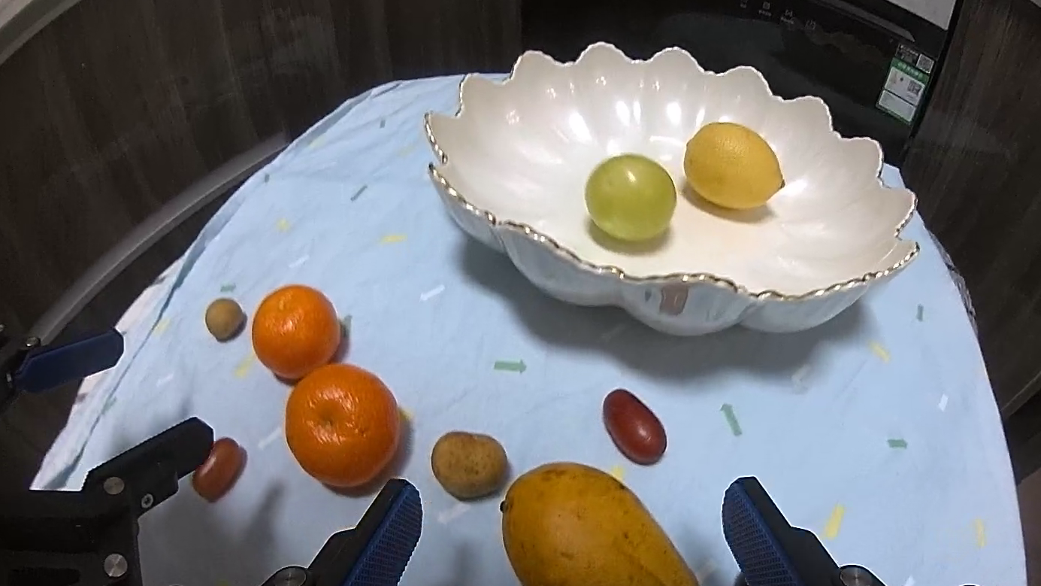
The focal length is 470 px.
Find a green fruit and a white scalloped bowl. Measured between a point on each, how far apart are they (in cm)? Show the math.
Green fruit: pixel (629, 190), depth ~ 22.5 cm
White scalloped bowl: pixel (520, 146), depth ~ 28.6 cm
Offset in the image plane ~ 8.5 cm
Depth offset = 28.6 - 22.5 = 6.1 cm
Total distance = sqrt(offset in the image plane**2 + depth offset**2) = sqrt(8.5**2 + 6.1**2) = 10.5 cm
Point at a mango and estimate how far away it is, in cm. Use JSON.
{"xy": [595, 563], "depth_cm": 12.7}
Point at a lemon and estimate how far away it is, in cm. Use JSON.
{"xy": [733, 170], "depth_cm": 24.0}
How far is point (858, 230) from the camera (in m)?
0.231
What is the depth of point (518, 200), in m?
0.261
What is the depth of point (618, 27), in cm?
50.8
